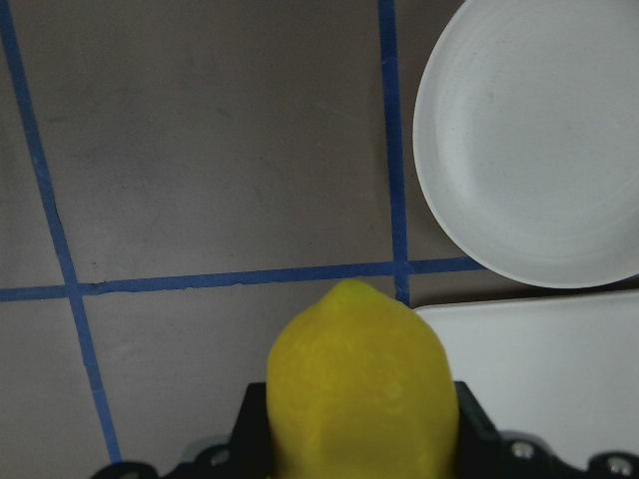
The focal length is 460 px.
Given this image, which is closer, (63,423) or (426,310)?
(426,310)

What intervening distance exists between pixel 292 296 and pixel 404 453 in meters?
0.210

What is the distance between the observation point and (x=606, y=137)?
0.947ft

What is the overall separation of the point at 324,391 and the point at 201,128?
22.0 centimetres

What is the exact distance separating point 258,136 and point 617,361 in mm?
298

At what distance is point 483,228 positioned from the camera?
30.1 centimetres

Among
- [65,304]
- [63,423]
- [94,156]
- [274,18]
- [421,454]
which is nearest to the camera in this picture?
[421,454]

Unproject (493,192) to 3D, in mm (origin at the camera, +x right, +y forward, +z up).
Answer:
(111, 300, 31)

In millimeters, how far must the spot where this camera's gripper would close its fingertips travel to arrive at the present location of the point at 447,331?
188

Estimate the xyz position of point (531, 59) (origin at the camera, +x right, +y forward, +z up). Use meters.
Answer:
(0.126, 0.279, 0.108)

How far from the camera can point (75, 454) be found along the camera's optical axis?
38.1 centimetres

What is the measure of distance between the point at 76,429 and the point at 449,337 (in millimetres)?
305

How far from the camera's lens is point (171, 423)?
1.207 feet

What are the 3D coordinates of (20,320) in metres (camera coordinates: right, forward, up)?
(-0.228, 0.350, -0.062)

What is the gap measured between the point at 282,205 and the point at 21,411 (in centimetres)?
27.6

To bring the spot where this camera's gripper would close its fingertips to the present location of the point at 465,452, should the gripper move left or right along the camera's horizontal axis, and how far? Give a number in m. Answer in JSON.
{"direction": "right", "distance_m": 0.029}

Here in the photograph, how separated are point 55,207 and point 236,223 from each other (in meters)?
0.128

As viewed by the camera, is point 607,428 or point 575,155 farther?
point 607,428

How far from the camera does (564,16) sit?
0.271m

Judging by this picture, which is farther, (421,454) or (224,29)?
(224,29)

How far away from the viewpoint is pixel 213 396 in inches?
14.13

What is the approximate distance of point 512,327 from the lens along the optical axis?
0.328m

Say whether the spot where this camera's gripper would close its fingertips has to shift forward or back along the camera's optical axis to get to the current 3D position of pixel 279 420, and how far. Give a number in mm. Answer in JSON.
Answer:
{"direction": "back", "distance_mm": 24}

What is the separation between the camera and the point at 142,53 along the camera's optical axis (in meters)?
0.292

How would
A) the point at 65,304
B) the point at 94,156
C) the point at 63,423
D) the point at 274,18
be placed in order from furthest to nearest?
the point at 63,423 > the point at 65,304 > the point at 94,156 > the point at 274,18

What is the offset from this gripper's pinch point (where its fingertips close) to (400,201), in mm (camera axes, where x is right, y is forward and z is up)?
(41, 150, 83)

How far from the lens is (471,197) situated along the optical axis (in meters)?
0.300
